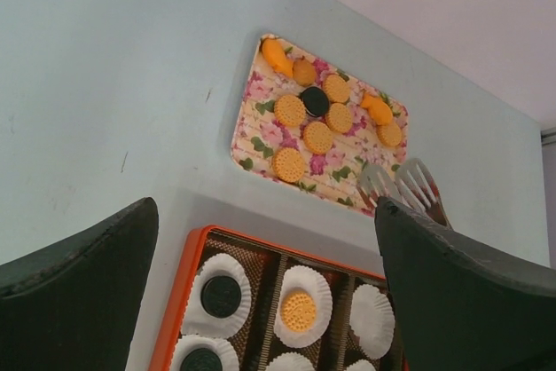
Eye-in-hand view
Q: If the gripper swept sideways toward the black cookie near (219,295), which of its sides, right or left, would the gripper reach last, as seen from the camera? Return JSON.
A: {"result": "left"}
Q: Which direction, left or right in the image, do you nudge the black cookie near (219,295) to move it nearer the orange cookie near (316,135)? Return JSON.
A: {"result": "right"}
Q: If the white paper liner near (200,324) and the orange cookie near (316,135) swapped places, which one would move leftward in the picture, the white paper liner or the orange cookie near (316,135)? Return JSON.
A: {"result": "the orange cookie"}
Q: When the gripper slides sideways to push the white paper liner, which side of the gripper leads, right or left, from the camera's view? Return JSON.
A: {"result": "left"}
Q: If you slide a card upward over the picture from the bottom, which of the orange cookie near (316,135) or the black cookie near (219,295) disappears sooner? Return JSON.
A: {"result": "the black cookie"}
